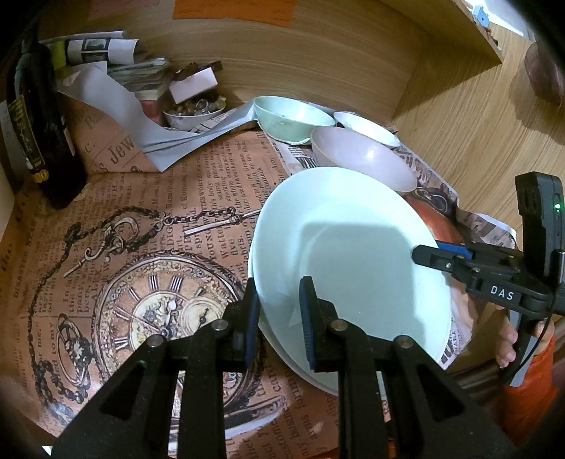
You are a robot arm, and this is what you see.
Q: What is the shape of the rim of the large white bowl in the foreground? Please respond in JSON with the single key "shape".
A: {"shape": "round"}
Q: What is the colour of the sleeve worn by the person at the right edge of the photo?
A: Orange-red
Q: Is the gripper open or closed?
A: Open
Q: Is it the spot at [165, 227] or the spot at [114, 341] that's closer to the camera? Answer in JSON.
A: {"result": "spot at [114, 341]"}
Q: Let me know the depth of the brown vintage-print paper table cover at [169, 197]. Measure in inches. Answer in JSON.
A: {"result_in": 8.3}
